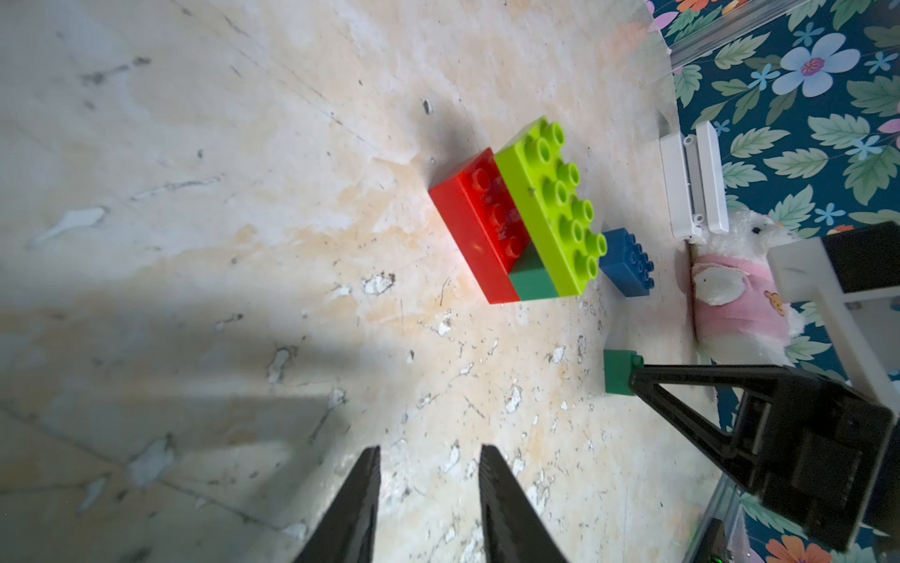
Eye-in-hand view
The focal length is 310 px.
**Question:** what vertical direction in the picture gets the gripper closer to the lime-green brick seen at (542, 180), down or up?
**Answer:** up

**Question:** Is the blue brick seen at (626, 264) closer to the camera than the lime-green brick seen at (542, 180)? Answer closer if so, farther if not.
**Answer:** farther

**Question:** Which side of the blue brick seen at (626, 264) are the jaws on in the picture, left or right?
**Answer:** left

